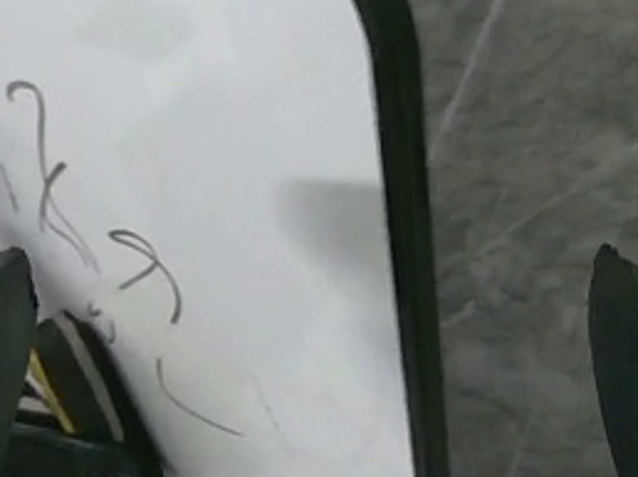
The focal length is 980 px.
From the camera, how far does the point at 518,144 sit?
0.317m

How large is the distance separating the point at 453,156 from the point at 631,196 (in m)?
0.067

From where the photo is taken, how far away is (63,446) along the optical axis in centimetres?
32.1

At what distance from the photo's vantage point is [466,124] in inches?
13.06

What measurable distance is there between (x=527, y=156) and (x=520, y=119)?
1.3cm

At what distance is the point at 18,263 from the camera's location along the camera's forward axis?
0.146 meters

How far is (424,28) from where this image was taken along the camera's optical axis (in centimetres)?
34.5

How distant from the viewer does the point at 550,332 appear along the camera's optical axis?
0.308m

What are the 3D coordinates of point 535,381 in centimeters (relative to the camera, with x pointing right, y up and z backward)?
(6.9, -4.5, -31.2)

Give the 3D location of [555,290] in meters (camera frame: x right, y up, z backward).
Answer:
(0.075, -0.016, -0.308)

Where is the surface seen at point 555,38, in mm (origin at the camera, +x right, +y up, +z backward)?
(77, 65, -309)

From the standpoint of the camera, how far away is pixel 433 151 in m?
0.341

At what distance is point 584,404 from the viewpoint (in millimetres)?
300

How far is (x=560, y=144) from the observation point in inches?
12.09
